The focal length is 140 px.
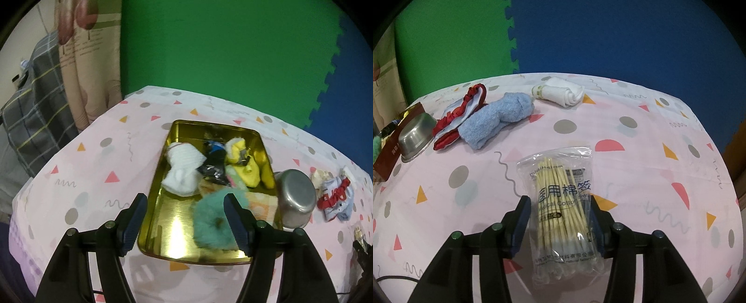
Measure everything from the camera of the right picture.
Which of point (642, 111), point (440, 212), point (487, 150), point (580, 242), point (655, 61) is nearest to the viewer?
point (580, 242)

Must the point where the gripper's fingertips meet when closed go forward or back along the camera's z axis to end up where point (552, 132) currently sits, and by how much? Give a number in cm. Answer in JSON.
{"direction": "forward", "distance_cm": 5.7}

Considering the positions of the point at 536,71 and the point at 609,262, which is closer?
the point at 609,262

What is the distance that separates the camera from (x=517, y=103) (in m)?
0.175

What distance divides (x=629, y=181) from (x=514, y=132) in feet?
0.511

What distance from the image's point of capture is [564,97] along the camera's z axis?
0.211 m

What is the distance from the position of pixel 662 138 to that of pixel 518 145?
0.696ft

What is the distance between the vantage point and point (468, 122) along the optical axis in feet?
0.478

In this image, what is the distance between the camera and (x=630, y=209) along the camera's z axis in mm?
115

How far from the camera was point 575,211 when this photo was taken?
0.097 meters

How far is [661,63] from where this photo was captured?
24.8cm

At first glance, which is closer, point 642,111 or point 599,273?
point 599,273

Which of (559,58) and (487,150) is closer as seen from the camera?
(487,150)

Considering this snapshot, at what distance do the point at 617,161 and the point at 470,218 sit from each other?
0.167m

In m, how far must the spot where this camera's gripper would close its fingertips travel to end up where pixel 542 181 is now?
0.027

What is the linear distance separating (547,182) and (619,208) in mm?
70

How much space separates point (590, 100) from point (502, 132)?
0.547ft

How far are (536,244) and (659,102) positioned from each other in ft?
1.246

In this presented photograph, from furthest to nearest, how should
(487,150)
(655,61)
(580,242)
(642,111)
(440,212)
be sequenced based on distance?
(655,61)
(642,111)
(487,150)
(440,212)
(580,242)

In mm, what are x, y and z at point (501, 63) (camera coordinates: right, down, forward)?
(-176, -308, 352)

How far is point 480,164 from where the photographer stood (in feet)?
0.505

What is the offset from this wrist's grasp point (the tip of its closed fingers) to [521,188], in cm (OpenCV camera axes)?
(-3.5, -1.0, 0.5)

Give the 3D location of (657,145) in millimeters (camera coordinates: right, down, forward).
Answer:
(144, -22, 170)

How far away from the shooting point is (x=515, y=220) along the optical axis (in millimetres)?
80

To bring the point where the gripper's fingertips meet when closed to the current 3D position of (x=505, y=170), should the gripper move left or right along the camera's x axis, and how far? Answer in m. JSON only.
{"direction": "left", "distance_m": 0.057}

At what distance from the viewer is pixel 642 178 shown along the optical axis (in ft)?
0.449

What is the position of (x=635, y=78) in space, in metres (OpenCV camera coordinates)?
(0.217, -0.232, 0.309)
